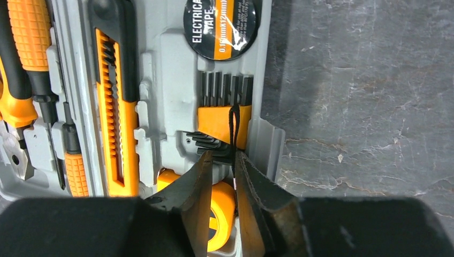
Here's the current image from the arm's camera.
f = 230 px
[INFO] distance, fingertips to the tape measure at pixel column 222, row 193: 2.7 cm
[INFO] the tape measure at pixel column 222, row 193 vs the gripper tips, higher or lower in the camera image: lower
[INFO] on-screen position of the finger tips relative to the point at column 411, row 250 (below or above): above
